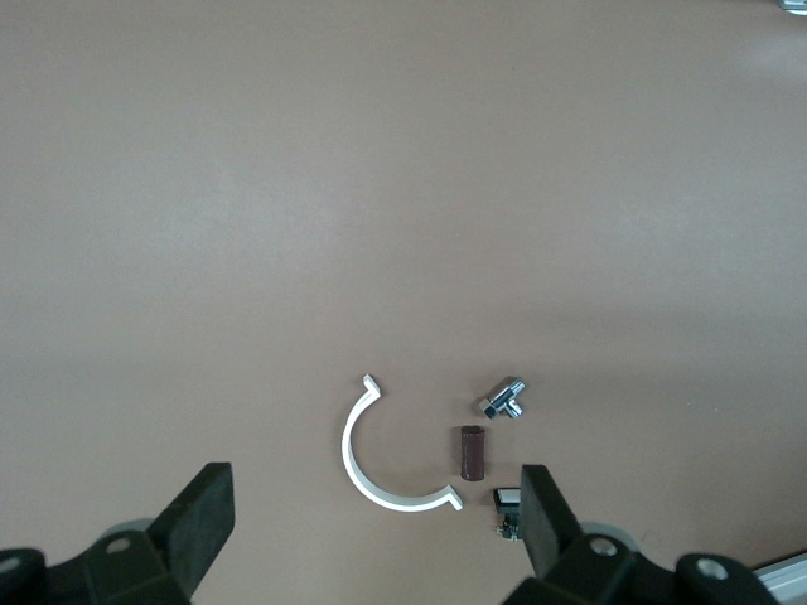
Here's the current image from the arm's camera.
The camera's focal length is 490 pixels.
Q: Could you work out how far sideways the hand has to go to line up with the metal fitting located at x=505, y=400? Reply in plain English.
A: Looks like 5.0 inches right.
